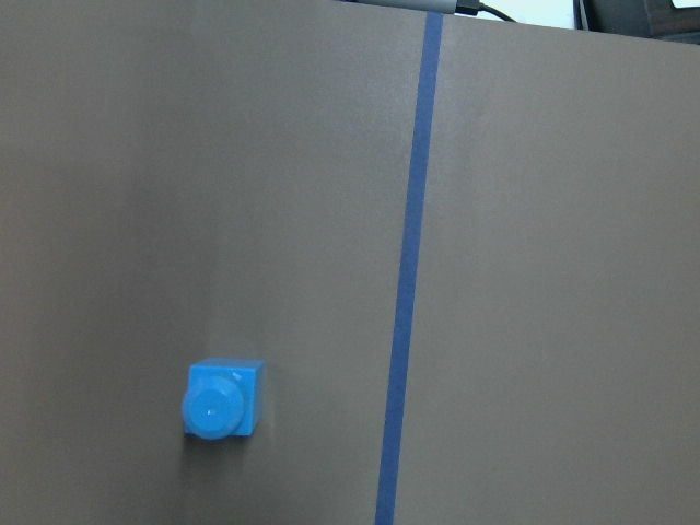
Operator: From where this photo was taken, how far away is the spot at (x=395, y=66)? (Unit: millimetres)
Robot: Approximately 298 mm.
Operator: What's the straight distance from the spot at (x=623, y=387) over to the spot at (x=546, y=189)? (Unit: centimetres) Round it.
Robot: Approximately 12 cm.
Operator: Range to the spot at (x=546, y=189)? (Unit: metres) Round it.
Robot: Approximately 0.30 m.
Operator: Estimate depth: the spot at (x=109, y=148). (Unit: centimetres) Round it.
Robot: Approximately 28 cm.
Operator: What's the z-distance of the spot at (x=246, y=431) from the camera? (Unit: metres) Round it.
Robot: Approximately 0.24 m.
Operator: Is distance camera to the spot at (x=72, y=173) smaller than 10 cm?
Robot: No.
